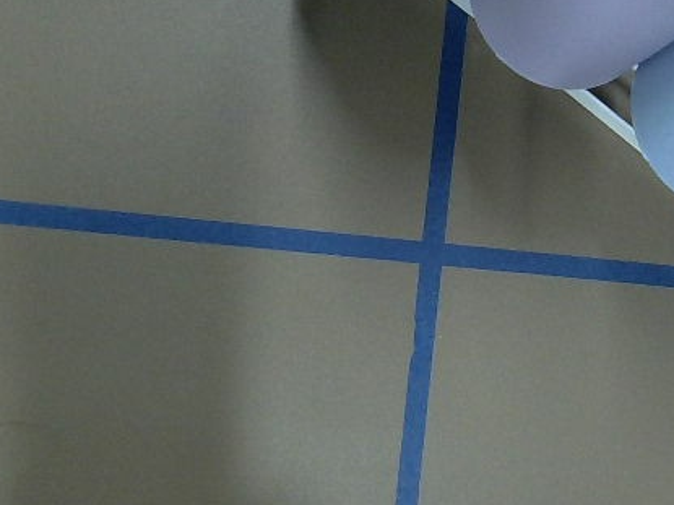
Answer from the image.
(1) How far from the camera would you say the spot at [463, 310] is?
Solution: 33cm
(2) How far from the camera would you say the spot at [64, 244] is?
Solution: 33cm
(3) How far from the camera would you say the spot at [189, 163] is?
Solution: 33cm
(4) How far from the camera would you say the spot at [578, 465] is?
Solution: 33cm
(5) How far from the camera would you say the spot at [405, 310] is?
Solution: 33cm
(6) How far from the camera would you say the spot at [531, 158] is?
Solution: 33cm
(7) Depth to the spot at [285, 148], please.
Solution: 33cm
